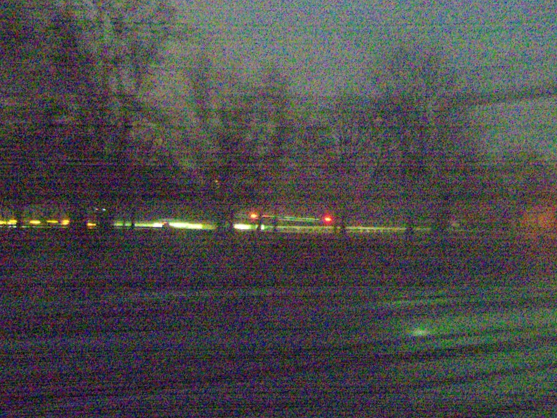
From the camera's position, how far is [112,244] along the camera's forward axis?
40869 millimetres

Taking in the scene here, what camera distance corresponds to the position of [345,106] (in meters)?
2.23

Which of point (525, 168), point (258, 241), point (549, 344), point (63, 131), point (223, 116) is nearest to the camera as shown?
point (549, 344)

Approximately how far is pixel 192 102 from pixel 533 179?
5698cm

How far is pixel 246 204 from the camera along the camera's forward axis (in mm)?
27183

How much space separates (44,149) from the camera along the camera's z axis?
19899mm

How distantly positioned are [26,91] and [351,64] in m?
19.7

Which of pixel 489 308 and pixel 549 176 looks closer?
pixel 489 308

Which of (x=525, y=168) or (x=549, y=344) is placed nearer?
(x=549, y=344)

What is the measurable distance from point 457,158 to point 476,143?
1.67m

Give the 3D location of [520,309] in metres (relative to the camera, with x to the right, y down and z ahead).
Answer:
(1.24, 0.50, 2.82)

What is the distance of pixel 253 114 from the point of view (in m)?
23.1

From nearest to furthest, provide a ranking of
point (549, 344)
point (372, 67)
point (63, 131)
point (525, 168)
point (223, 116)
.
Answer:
point (372, 67)
point (549, 344)
point (63, 131)
point (223, 116)
point (525, 168)

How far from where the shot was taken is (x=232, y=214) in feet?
90.3

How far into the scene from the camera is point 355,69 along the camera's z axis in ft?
7.63

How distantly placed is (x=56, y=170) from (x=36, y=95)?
2.56m

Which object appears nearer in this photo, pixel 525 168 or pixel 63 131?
pixel 63 131

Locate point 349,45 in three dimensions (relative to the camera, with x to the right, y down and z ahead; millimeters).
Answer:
(288, -628, 2282)

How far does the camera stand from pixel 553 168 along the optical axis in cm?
6911

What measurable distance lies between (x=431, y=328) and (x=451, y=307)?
0.88 ft

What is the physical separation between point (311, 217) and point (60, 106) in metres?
27.3

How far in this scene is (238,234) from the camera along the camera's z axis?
5831 cm

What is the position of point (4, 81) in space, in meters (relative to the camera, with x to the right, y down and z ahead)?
(-9.06, -4.05, 19.63)
